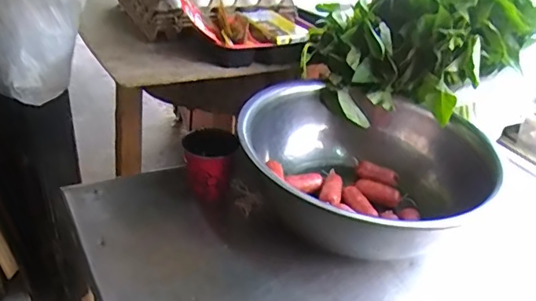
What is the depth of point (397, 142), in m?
0.690
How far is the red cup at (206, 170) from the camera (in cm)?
74.8
